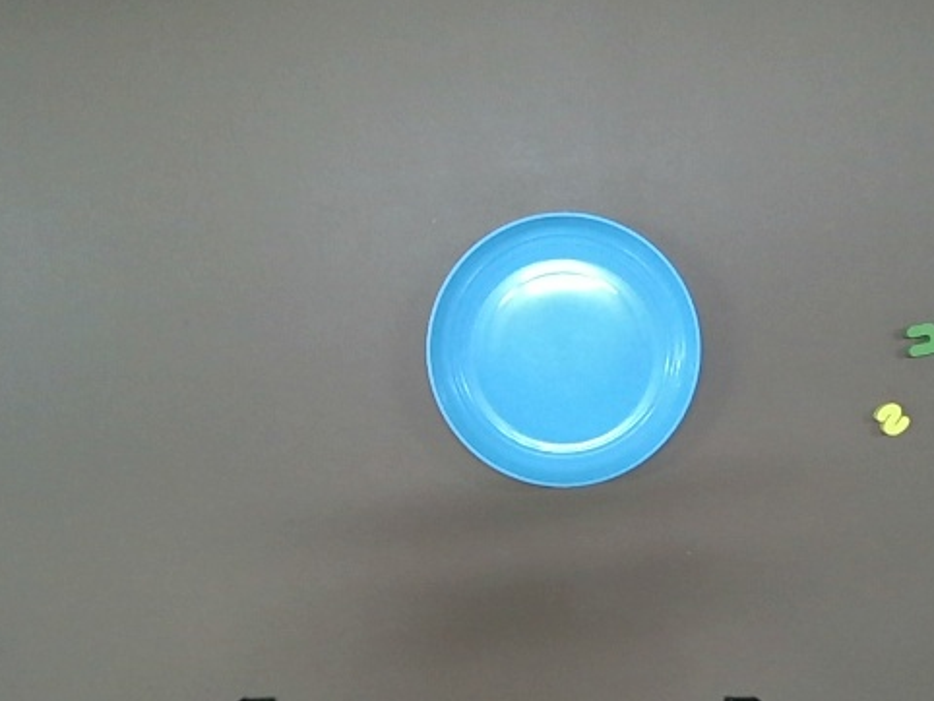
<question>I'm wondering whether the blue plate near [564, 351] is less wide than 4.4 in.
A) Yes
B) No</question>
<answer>B</answer>
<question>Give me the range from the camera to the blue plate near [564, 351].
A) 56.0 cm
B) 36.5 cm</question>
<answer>A</answer>
